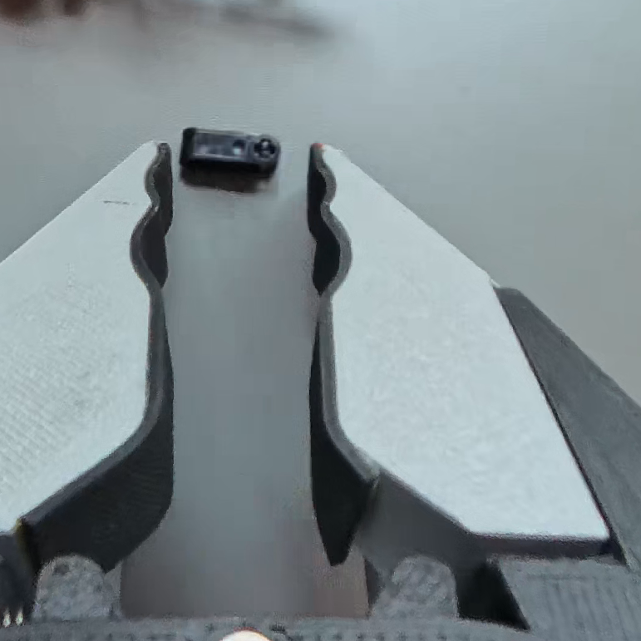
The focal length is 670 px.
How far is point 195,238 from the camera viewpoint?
0.501ft

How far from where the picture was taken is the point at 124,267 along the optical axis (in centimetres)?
9.5

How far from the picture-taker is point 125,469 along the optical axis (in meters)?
0.07

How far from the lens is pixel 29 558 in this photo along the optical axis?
0.07m

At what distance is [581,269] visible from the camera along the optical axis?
0.17m

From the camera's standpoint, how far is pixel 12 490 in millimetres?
67

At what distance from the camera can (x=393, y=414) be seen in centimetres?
8.0

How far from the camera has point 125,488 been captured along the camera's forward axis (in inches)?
2.80

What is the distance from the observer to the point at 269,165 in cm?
15.2
